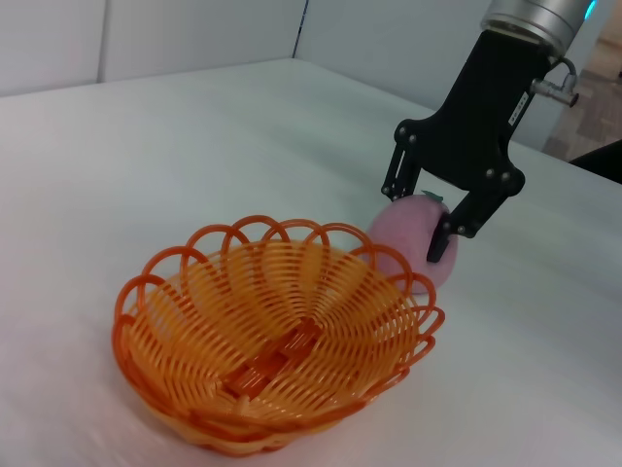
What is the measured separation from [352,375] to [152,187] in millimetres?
198

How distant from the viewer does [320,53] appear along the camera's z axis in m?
0.80

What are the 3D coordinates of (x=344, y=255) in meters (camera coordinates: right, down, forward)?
(0.022, 0.010, 0.325)

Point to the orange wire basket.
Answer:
(272, 331)

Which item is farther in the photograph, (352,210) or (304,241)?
(352,210)

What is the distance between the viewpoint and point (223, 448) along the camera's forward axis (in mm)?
224

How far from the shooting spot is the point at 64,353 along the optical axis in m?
0.25

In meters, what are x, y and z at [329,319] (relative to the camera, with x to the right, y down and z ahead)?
(0.013, 0.043, 0.307)

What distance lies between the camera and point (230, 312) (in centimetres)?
28.7

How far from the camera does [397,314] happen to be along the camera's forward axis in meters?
0.30

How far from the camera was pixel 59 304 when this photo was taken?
0.28 m

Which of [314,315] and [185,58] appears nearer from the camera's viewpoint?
[314,315]

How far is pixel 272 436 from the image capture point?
217mm

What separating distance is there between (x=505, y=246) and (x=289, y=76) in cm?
38.1

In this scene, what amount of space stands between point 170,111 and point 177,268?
241 mm

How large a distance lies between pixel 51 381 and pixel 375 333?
0.15 meters

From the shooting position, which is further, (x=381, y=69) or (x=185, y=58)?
(x=381, y=69)

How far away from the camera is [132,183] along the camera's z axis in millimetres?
394
